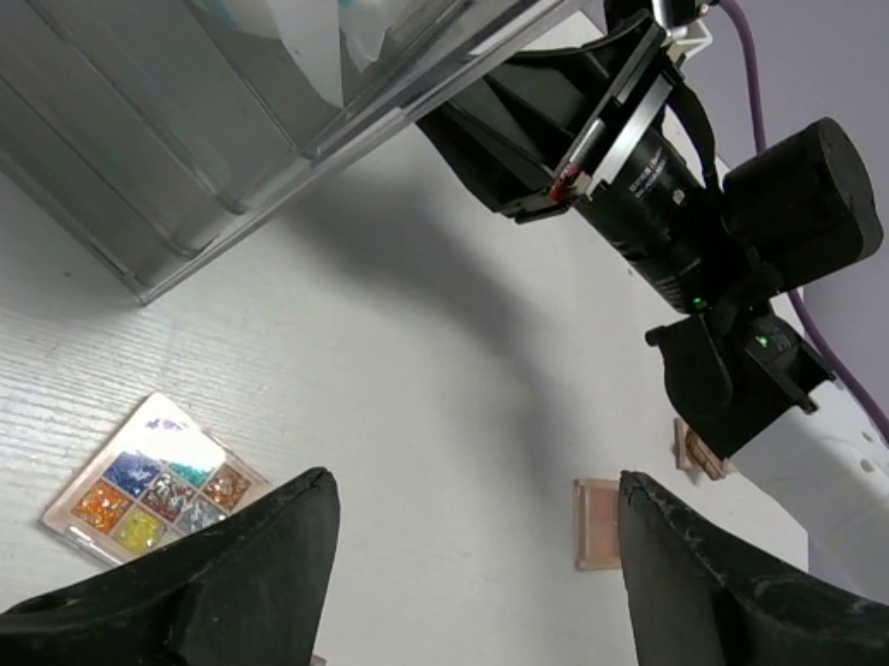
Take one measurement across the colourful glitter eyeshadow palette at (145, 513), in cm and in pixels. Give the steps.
Actual span ~ 7.0 cm
Endpoints: (104, 560), (212, 438)
Span in the image = sqrt((212 - 104)**2 + (560 - 438)**2) = 163 px
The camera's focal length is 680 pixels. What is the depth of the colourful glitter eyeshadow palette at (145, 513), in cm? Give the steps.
Distance from the camera = focal length * actual span / span in the image = 680 * 7.0 / 163 = 29.2 cm
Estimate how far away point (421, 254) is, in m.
0.44
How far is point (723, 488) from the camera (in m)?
0.68
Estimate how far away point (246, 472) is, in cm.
33.6
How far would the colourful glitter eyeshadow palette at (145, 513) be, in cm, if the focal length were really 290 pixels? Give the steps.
Distance from the camera = focal length * actual span / span in the image = 290 * 7.0 / 163 = 12.5 cm
